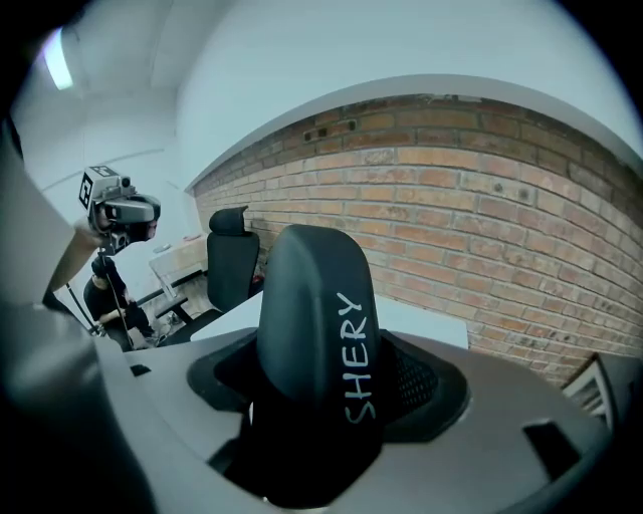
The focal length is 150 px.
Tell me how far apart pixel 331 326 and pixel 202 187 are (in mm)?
2215

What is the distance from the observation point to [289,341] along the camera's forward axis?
85 millimetres

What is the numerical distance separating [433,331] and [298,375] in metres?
0.535

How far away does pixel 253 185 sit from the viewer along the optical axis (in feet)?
2.764

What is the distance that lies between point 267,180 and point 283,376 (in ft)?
2.878

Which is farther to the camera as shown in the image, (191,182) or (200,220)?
(200,220)

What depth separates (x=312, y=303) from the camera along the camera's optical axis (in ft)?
0.291

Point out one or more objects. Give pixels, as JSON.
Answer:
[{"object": "black glasses case", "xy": [316, 341]}]

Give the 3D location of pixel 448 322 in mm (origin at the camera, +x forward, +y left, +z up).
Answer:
(422, -450, -237)

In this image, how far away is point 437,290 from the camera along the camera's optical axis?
17.70 inches

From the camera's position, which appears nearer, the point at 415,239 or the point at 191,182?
the point at 415,239

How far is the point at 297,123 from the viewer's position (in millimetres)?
521

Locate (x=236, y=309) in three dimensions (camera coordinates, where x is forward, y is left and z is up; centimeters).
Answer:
(54.5, 34.2, -21.5)

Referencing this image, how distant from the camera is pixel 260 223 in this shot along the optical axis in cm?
93.1

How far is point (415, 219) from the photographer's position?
16.71 inches

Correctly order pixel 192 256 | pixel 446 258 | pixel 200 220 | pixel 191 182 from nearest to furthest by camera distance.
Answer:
pixel 446 258 → pixel 191 182 → pixel 192 256 → pixel 200 220

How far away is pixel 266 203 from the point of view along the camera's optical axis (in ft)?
2.711

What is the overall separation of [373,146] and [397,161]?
0.306 ft
